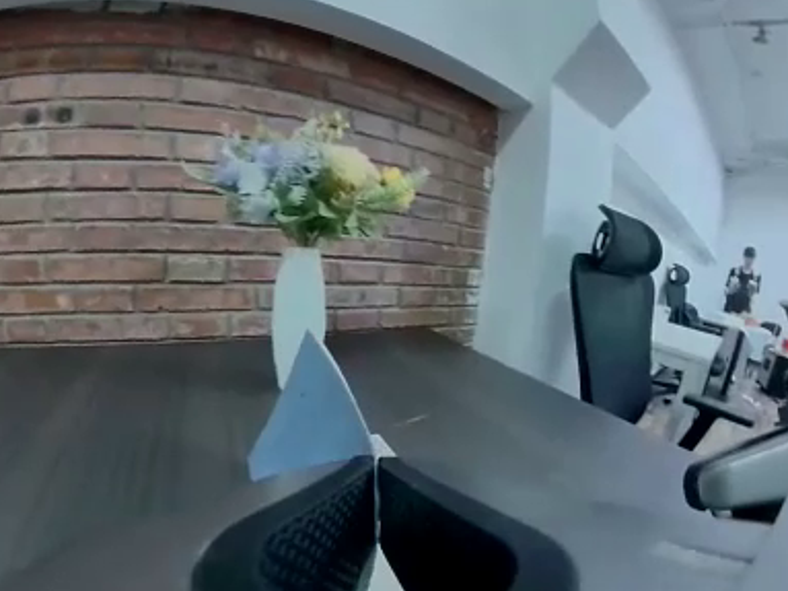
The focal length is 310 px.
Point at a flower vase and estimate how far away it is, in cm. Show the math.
Position in the image: (299, 281)
Endpoints: (272, 318), (326, 318)
Span in the image = 326 - 272 = 54 px
Physical span ~ 7.2 cm
Depth = focal length * physical span / span in the image = 310 * 7.2 / 54 = 41.3 cm
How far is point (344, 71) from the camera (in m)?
0.60
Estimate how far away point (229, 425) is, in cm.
34.2
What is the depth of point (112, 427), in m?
0.29
